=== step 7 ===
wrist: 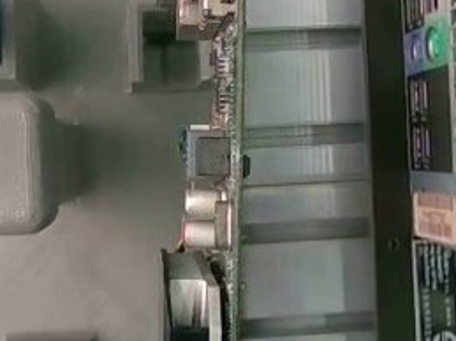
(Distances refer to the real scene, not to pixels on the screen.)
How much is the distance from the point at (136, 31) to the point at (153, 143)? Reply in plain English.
The Euclidean distance from the point at (136, 31) to the point at (153, 143) measures 2.2 in.
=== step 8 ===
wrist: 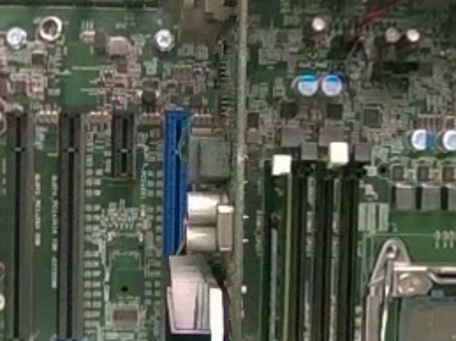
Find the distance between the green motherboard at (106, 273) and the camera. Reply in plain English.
In camera coordinates, the green motherboard at (106, 273) has a depth of 10.7 in.
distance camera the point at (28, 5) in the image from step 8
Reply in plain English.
The point at (28, 5) in the image from step 8 sits 10.5 in from the camera.
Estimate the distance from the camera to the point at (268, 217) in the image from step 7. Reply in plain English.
The photo places the point at (268, 217) in the image from step 7 at a depth of 11.5 in.
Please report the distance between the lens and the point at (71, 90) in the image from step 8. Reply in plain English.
The point at (71, 90) in the image from step 8 is at a depth of 10.6 in.
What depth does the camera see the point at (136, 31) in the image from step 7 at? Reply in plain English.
Judging by eye, the point at (136, 31) in the image from step 7 is 9.4 in from the camera.
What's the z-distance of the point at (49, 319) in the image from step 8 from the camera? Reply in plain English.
The distance from the camera to the point at (49, 319) in the image from step 8 is 10.6 in.
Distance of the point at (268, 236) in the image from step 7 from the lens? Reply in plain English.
The photo places the point at (268, 236) in the image from step 7 at a depth of 11.5 in.
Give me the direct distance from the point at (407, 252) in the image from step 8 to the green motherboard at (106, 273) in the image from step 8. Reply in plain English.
Going straight from the point at (407, 252) in the image from step 8 to the green motherboard at (106, 273) in the image from step 8 covers 4.7 in.
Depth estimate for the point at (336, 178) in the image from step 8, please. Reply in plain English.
From where the picture was taken, the point at (336, 178) in the image from step 8 is about 10.7 in away.
